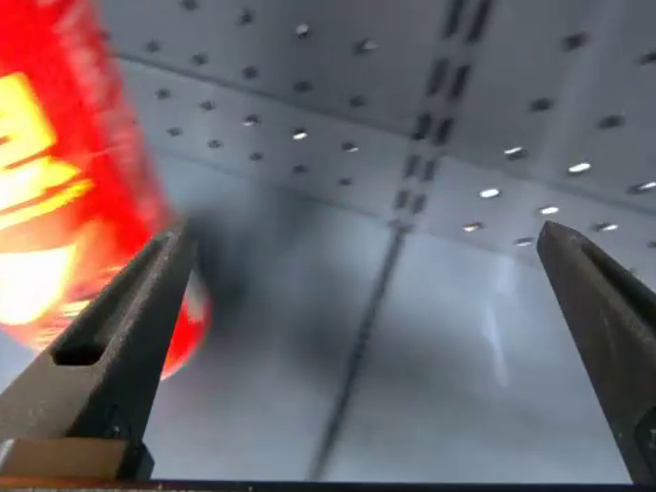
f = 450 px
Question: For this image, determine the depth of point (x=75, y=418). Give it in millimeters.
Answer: 68 millimeters

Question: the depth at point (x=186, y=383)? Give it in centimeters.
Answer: 19.7 centimeters

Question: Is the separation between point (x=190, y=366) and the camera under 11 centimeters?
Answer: No

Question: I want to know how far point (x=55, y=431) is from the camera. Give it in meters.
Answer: 0.066 meters

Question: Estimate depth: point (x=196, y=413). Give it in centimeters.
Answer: 19.0 centimeters

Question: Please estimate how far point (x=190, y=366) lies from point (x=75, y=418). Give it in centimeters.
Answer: 13.9 centimeters

